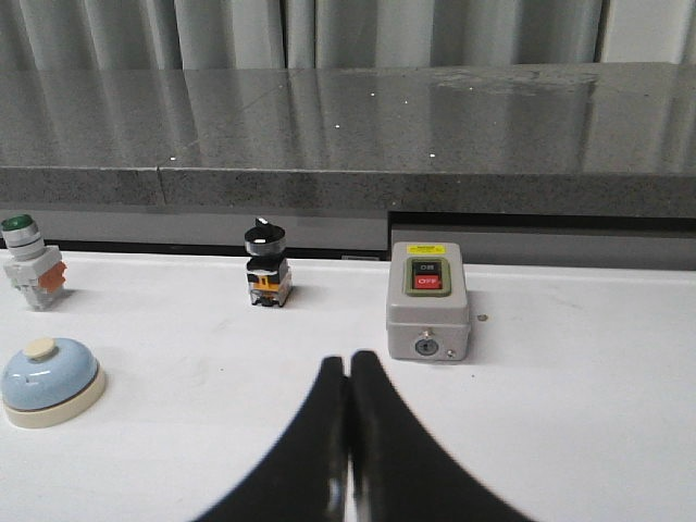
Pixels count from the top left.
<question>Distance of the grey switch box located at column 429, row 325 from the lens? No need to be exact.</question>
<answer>Approx. 38 cm.</answer>
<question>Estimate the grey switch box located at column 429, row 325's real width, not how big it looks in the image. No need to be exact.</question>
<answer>Approx. 6 cm.</answer>
